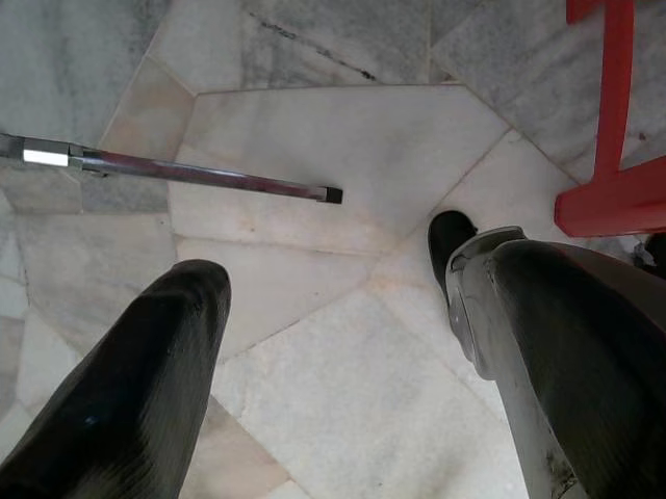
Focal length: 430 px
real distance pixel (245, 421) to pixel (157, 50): 62.2 cm
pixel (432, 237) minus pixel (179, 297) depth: 54.1 cm
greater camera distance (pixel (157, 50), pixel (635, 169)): pixel (157, 50)
